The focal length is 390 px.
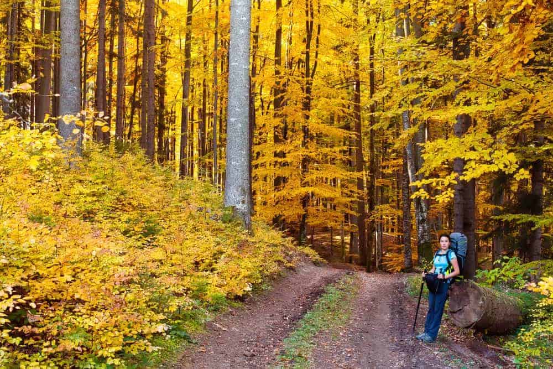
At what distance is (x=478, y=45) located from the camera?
916 cm

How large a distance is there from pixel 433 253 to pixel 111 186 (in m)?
12.3

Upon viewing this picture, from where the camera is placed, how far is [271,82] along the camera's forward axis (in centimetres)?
1875

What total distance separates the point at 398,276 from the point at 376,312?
788 cm

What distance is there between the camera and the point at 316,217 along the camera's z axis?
71.7ft

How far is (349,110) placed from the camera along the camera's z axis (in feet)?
63.8

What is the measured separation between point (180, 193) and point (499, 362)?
35.2 feet

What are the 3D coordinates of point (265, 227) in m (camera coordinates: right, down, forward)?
(-0.53, 2.01, 18.17)

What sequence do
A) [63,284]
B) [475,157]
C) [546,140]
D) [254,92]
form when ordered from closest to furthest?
1. [63,284]
2. [475,157]
3. [546,140]
4. [254,92]

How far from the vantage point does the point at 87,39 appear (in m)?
22.9

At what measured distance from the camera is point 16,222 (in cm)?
451

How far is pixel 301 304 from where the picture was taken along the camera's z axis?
9078 mm

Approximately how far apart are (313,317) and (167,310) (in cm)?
359

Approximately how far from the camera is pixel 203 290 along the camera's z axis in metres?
6.99

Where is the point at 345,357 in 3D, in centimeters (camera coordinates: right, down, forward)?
(107, 267, 598)

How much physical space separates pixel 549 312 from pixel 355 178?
45.5 ft

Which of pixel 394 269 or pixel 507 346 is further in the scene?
pixel 394 269

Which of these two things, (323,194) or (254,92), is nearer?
(323,194)

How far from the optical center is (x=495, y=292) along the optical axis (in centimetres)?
733

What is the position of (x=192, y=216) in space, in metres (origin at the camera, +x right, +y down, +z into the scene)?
(-2.31, 0.87, 10.62)

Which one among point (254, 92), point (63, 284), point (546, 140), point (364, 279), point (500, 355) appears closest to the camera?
point (63, 284)

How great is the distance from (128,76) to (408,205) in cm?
2258

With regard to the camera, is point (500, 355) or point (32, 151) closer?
point (32, 151)
